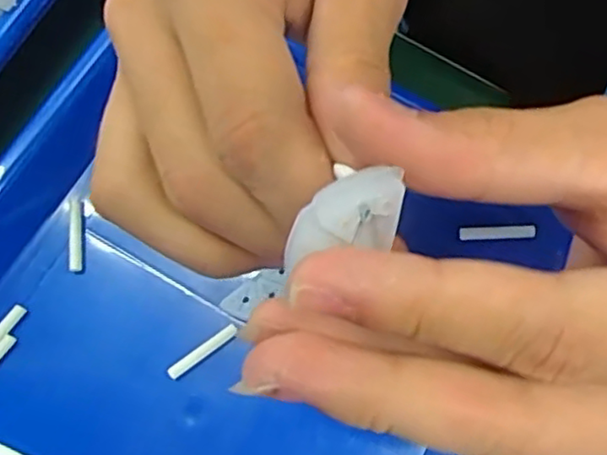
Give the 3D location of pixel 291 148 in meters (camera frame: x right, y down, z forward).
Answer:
(-0.002, -0.016, 0.132)

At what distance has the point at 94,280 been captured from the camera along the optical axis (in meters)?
0.298

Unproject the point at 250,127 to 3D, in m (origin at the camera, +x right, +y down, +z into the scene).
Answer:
(-0.010, -0.020, 0.132)

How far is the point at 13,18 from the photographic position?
0.999 ft

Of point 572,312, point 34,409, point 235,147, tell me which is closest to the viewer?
point 572,312

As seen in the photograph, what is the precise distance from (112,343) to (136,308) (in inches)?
0.71

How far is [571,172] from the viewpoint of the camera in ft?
0.414

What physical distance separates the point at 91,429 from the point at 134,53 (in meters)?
0.178

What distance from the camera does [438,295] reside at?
108 mm

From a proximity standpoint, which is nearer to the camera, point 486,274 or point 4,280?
point 486,274

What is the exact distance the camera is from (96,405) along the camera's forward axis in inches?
11.01

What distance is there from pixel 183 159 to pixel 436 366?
7.2 cm

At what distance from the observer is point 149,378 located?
28.1 cm

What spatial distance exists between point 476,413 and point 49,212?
0.245 metres

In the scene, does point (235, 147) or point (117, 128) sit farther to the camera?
point (117, 128)

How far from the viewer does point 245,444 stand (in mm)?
269

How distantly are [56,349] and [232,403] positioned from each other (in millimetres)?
82

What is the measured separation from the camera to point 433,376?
0.113 metres

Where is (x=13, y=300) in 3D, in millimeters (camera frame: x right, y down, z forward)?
(-127, 32, 296)

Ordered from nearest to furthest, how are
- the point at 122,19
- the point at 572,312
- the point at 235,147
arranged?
the point at 572,312
the point at 235,147
the point at 122,19

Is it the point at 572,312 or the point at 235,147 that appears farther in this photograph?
the point at 235,147

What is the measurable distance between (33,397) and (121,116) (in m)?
0.169

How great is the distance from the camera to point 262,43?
0.456 feet
